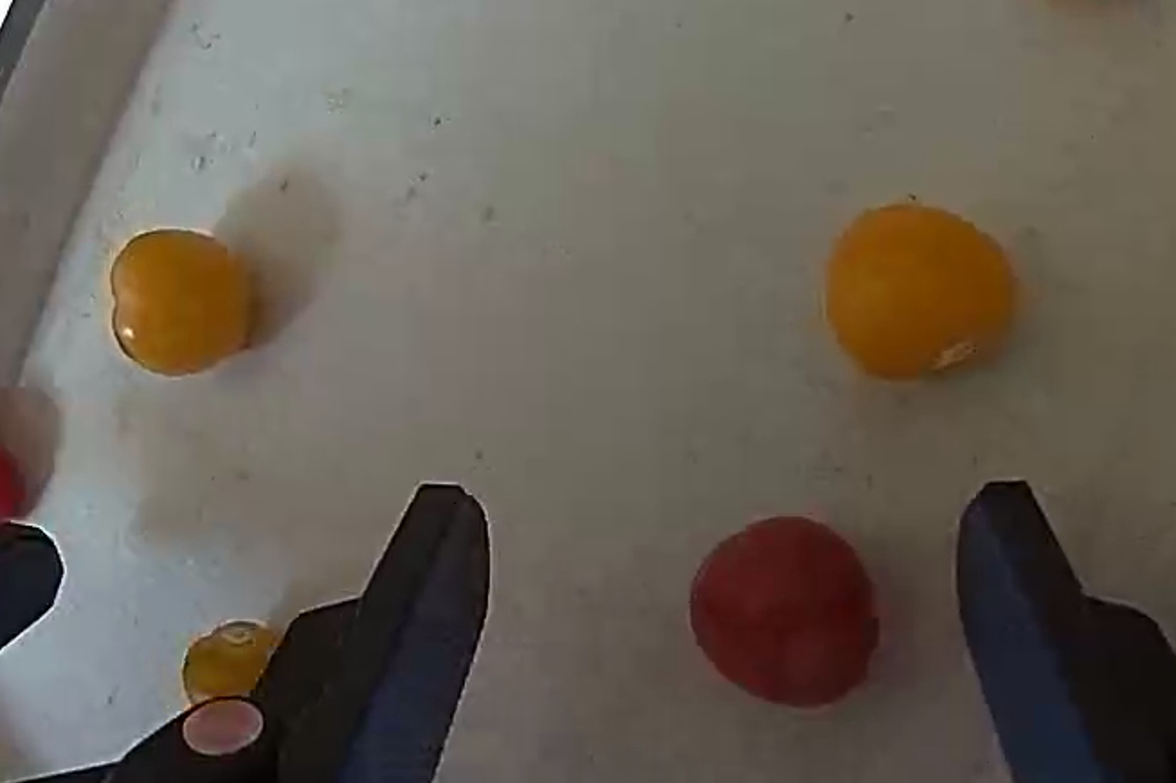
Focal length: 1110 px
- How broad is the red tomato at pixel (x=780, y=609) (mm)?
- 22 mm
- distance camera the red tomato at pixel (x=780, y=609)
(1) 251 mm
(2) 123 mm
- 2
